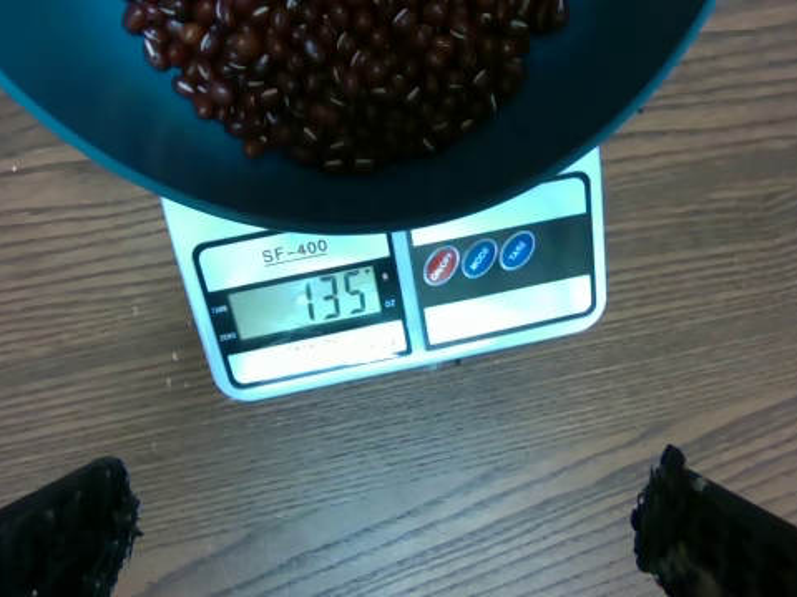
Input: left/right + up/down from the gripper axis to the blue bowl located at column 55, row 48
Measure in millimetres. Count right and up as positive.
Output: (-74, 70)
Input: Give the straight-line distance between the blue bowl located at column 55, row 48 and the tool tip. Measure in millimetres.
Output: 117
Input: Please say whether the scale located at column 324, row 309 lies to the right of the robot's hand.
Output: No.
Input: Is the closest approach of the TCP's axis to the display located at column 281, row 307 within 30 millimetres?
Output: No.
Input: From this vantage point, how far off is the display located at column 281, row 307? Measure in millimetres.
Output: 193
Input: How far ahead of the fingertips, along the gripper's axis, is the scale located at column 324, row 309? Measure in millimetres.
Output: 103
